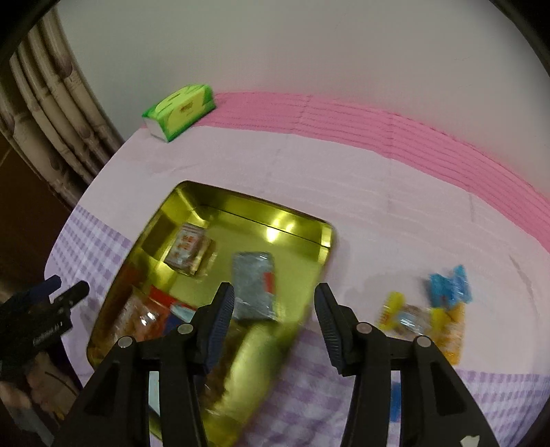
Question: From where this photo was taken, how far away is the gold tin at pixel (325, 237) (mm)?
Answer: Approximately 178 millimetres.

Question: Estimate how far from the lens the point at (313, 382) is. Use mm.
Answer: Approximately 153 millimetres.

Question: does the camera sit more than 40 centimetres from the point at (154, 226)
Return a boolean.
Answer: False

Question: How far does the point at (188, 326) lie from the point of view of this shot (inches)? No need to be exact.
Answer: Approximately 3 inches.

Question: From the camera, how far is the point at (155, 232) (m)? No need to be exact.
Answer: Approximately 0.21 metres.

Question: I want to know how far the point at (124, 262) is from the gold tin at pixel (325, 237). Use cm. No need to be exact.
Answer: Approximately 20 centimetres.

